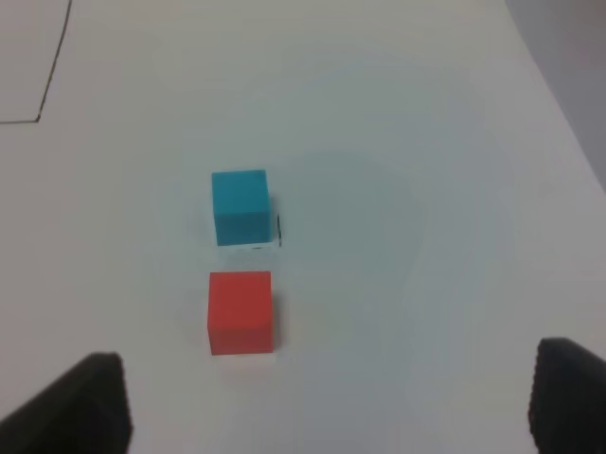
How far does pixel 54,59 sit from the red cube at 240,310?
=> 13.6in
The blue cube at 240,205 or pixel 174,27, farther from camera?
=> pixel 174,27
Give the depth of pixel 415,211 relative to the camera.
=> 18.1in
Is the red cube at 240,310 farther from the camera than pixel 177,49, or is it the other way around?
=> pixel 177,49
What's the depth to pixel 246,39?
=> 23.1in
How far into the scene is pixel 23,181, counting from the camera?
=> 17.7in
